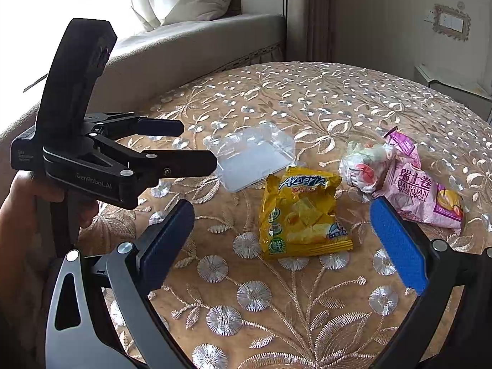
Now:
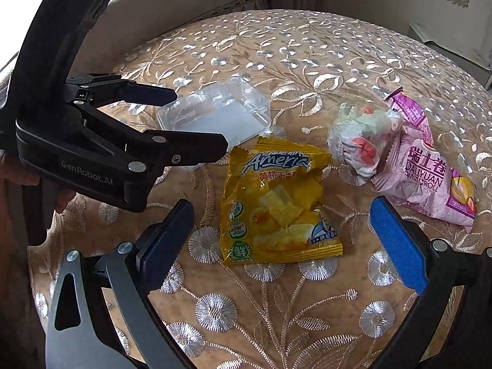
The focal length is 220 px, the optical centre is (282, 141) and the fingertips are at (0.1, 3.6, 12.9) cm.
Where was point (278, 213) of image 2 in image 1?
[305, 216]
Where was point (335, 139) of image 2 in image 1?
[344, 167]
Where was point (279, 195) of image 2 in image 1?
[306, 203]
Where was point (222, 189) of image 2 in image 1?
[259, 205]
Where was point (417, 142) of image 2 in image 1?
[406, 165]
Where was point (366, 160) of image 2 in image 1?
[367, 180]
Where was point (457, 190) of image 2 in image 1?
[443, 199]
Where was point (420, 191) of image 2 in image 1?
[411, 202]
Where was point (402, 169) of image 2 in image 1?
[394, 186]
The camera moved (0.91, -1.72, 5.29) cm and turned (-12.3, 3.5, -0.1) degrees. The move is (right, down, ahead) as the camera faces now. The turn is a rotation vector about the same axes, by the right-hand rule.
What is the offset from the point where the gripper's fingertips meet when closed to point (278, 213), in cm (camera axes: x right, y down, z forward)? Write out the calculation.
In image 1: (305, 216)
Lens distortion: small
With the camera's turn undone = (305, 216) rotated by (12.3, -3.5, 0.1) degrees = (291, 166)
Shift in y = 166 - 213 = -47 px
Pixels from centre = 166 - 141 = 25 px
Depth = (focal length * move down - pixels from centre * move ahead) / shift = (220 * (-1.72) - 25 * 5.29) / (-47) = (-378.4 - 132.25) / (-47) = -510.65 / (-47) = 10.9 cm
Right of the camera ~ -0.2 cm
Down from the camera ~ 3.8 cm
Offset = (right, down, depth) - fingertips = (-0.2, 3.8, 10.9) - (0.1, 3.6, 12.9) = (-0.3, 0.2, -2.0) cm
Between the fingers? yes
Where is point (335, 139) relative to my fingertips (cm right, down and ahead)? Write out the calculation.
In image 1: (344, 167)
Lens distortion: small
With the camera's turn undone = (344, 167) rotated by (12.3, -3.5, 0.1) degrees = (330, 120)
Shift in y = 120 - 139 = -19 px
Pixels from centre = 120 - 141 = -21 px
Depth = (focal length * move down - pixels from centre * move ahead) / shift = (220 * (-1.72) - (-21) * 5.29) / (-19) = (-378.4 - (-111.09)) / (-19) = -267.31 / (-19) = 14.1 cm
Right of the camera = (x - centre x) * depth / focal length = (335 - 282) * 14.1 / 220 = 3.4 cm
Down from the camera = (y - centre y) * depth / focal length = (139 - 141) * 14.1 / 220 = -0.1 cm
Offset = (right, down, depth) - fingertips = (3.4, -0.1, 14.1) - (0.1, 3.6, 12.9) = (3.3, -3.7, 1.2) cm
Between the fingers? no
